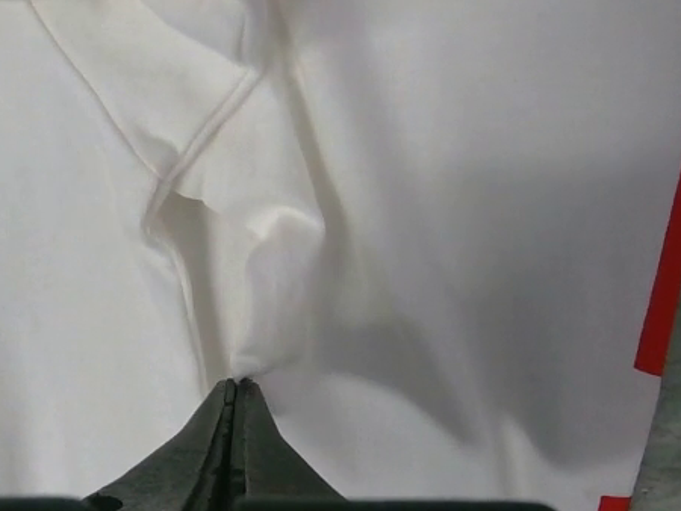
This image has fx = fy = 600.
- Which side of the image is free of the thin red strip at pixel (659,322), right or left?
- Left
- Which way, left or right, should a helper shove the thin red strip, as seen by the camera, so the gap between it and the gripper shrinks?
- Left
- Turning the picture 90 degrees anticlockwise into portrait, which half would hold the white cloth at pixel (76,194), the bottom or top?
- Bottom
